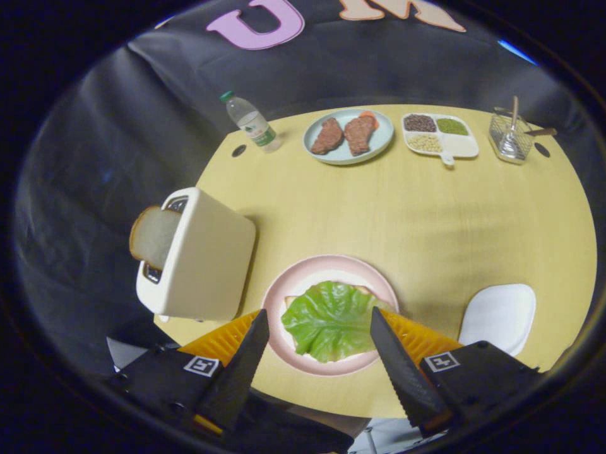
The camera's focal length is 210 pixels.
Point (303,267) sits 313 mm from the camera.
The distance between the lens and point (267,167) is 502 mm.
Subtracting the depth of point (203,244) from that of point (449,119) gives 58 mm.
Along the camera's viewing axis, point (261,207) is 441 mm out.
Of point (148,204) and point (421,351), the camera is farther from point (148,204).
